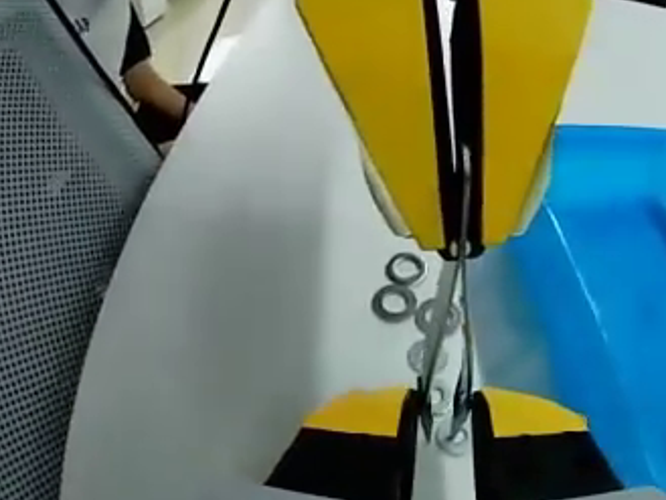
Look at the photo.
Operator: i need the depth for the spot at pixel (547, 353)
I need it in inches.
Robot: 6.2in
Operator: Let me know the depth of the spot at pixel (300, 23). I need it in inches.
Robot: 17.0in
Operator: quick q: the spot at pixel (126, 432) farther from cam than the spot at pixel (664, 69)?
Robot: nope
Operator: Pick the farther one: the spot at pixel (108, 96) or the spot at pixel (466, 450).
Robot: the spot at pixel (108, 96)
